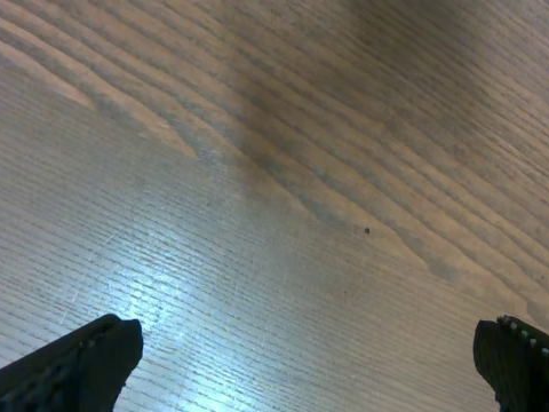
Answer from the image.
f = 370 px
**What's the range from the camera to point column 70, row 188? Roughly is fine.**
22 centimeters

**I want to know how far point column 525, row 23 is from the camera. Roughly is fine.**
22 centimeters

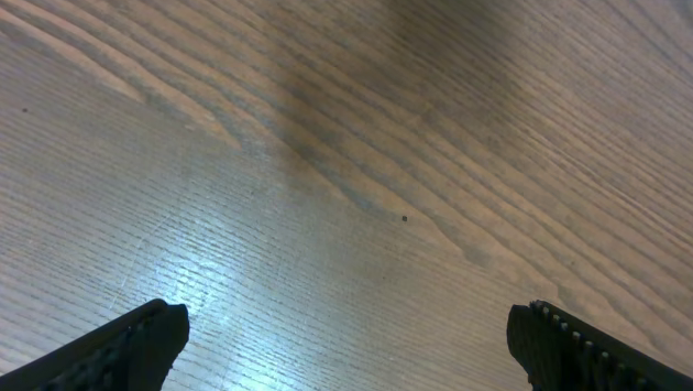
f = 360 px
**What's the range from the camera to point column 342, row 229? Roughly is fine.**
23 centimeters

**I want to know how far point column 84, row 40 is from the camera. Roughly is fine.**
20 centimeters

